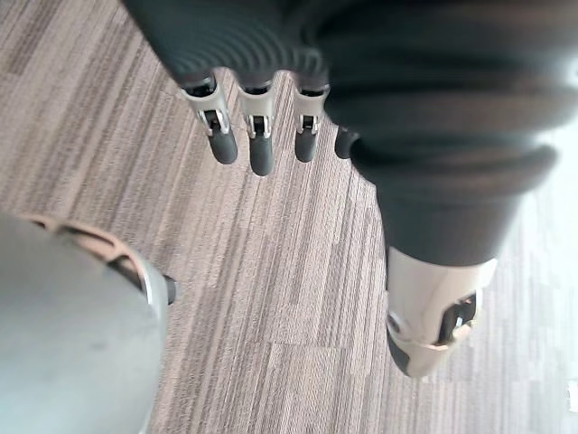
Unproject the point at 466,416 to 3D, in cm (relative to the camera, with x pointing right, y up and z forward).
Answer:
(63.2, -70.7, 99.5)

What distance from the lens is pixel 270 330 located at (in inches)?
25.17

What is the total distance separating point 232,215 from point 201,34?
1.832ft

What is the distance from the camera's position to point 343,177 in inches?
32.17

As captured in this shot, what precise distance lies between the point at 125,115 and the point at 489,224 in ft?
2.079

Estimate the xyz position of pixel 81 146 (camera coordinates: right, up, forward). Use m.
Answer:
(-0.382, 0.138, 0.491)

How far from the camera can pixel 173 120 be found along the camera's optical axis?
579 mm

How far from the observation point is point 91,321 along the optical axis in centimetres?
12.0

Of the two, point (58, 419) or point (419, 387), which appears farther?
point (419, 387)

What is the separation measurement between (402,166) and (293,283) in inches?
25.40

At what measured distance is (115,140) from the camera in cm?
51.9

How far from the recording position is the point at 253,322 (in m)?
0.618

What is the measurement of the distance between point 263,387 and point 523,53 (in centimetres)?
70.0

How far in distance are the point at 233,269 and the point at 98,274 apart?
0.485 m

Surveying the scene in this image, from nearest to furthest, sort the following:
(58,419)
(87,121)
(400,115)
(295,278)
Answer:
(400,115), (58,419), (87,121), (295,278)

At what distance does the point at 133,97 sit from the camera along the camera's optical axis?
544 mm

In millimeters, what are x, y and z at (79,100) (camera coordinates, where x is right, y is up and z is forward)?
(-392, 223, 497)

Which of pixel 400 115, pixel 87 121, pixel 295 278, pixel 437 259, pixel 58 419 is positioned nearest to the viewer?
pixel 400 115

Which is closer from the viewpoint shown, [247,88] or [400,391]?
[247,88]

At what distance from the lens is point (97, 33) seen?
52.5 centimetres

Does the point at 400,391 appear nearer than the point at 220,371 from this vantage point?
No

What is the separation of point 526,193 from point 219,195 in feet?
1.924

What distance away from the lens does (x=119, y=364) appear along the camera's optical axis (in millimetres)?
127
